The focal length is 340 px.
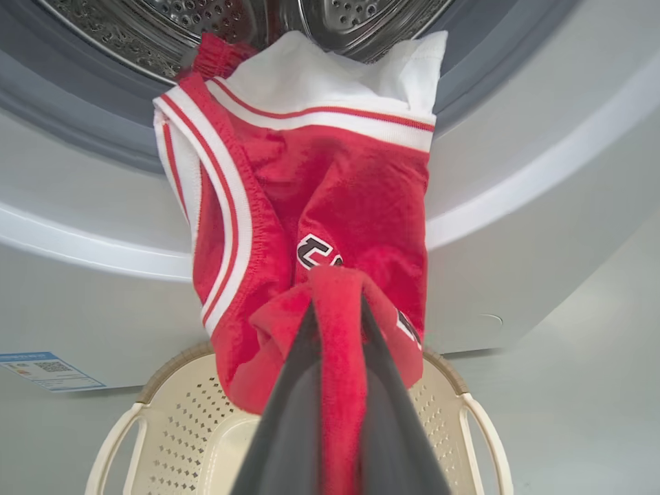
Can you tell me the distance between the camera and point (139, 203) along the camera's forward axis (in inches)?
7.49

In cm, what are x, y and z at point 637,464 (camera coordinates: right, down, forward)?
(39.8, 28.0, 39.5)

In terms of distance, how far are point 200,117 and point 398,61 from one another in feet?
0.324

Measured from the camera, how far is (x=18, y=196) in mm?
178

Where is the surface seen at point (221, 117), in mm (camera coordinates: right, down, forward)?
(-51, -61, 161)

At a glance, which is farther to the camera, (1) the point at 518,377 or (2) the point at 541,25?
(1) the point at 518,377

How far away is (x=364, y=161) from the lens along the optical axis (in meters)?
0.160

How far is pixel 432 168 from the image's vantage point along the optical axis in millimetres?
190

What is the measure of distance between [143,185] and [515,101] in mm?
195

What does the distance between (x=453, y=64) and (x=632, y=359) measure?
0.585m

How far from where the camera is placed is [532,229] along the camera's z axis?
8.64 inches

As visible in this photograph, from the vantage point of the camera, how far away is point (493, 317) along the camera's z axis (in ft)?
1.109

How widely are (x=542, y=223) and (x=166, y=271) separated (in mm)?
248

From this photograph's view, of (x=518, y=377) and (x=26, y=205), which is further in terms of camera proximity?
(x=518, y=377)

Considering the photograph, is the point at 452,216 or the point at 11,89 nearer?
the point at 11,89

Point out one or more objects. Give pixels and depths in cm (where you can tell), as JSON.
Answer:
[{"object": "drum", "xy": [169, 28]}, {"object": "blue label", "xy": [42, 370], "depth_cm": 31.3}, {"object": "basket", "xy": [169, 364], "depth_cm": 27.4}, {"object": "clothes", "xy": [334, 185], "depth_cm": 16.3}]

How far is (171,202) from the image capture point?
0.626 ft

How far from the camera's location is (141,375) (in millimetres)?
336
